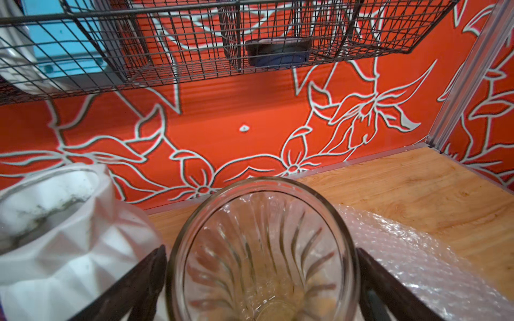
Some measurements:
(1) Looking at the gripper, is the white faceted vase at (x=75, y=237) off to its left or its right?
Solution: Hmm, left.
